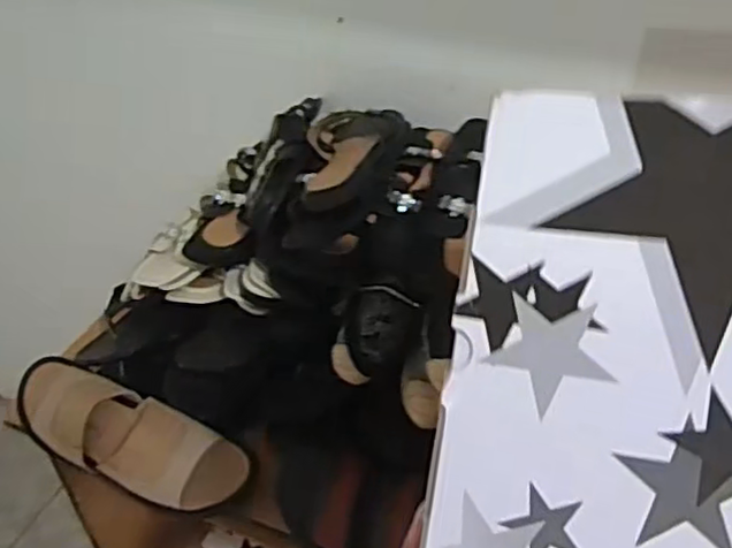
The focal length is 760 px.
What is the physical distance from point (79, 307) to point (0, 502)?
1.413 ft

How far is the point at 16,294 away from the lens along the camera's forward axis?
1.61 m

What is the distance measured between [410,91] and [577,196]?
58.5 cm

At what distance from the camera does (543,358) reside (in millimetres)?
325

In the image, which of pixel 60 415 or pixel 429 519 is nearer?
pixel 429 519

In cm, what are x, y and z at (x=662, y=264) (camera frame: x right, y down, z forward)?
(13.0, -0.4, 33.4)

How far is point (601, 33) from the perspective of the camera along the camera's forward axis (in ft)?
2.63

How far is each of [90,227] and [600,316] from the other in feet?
4.71

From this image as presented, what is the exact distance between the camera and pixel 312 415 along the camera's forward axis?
3.054 ft

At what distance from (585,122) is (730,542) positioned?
194 millimetres

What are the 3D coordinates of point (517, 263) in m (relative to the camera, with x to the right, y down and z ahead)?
(0.068, -0.005, 0.344)

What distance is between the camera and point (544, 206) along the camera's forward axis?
0.35 metres

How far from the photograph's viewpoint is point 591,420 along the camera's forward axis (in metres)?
0.31

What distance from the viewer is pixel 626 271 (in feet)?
1.10

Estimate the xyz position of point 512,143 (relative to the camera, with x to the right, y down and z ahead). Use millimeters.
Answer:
(71, -63, 369)

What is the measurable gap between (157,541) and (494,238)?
41.26 inches

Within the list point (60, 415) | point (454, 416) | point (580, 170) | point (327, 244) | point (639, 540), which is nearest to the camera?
point (639, 540)

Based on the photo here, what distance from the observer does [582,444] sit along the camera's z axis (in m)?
0.31

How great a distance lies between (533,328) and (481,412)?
0.04 metres

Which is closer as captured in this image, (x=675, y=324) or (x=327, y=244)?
(x=675, y=324)

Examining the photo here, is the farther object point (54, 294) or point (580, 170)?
point (54, 294)

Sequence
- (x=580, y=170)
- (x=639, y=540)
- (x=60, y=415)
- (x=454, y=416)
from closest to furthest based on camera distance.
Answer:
(x=639, y=540)
(x=454, y=416)
(x=580, y=170)
(x=60, y=415)

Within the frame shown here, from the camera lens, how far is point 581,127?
1.203ft
